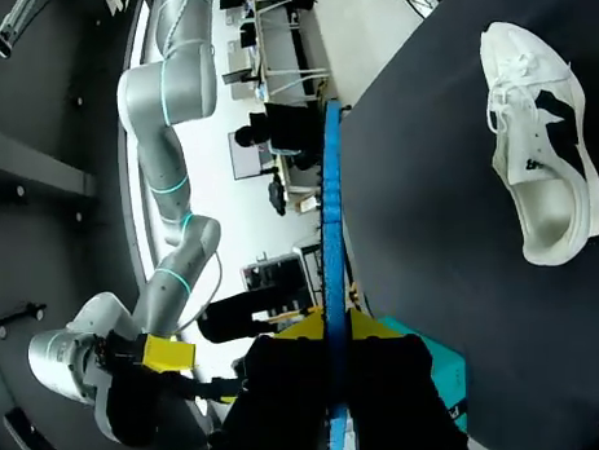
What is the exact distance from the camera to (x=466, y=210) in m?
0.409

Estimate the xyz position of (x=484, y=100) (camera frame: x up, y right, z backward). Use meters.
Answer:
(0.182, 0.265, -0.301)

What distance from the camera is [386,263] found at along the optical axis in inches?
31.22

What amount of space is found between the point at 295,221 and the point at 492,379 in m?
3.078

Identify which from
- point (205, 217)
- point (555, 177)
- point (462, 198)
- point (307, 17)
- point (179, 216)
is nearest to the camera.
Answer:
point (555, 177)

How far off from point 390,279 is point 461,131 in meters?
0.531

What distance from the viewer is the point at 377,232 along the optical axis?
811 millimetres

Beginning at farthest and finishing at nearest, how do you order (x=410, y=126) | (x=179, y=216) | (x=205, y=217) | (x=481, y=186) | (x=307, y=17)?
1. (x=307, y=17)
2. (x=205, y=217)
3. (x=179, y=216)
4. (x=410, y=126)
5. (x=481, y=186)

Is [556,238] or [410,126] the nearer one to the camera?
[556,238]

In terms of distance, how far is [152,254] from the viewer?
123.04 inches

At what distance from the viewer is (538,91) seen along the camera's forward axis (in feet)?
0.546

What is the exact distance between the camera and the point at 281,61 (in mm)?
3392

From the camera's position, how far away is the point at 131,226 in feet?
9.052

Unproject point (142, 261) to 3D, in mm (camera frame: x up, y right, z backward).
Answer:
(-447, -1827, -2782)

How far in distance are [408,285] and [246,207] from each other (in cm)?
282.1

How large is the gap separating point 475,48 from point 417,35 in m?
0.154

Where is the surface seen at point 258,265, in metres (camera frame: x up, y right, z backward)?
(-0.449, -0.461, -2.976)

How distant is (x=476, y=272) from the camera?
1.348ft

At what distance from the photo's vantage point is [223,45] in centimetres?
331.3

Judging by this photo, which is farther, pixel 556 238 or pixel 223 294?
pixel 223 294

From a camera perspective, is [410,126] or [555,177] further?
[410,126]

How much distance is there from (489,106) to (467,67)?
15.8 centimetres

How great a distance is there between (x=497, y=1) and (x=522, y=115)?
0.204m
